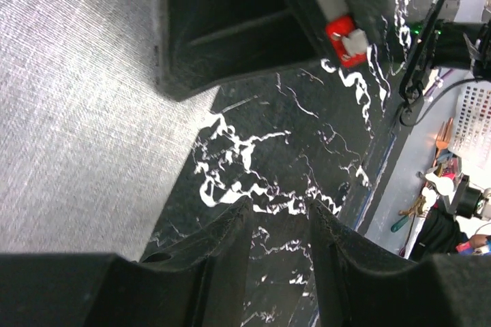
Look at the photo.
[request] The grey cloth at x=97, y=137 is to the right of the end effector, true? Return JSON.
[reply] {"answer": false}
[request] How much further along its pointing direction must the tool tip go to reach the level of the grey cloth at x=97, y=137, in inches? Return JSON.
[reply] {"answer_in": 0.5}
